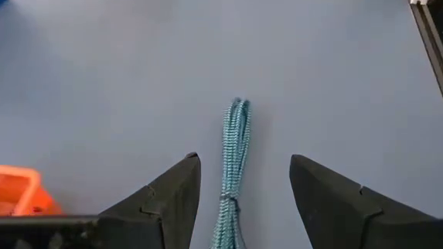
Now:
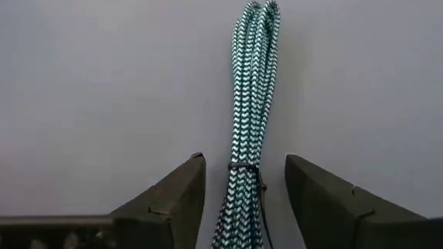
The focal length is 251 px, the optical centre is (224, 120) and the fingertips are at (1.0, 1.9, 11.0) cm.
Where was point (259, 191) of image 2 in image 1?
[237, 213]
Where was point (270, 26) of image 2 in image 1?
[246, 112]
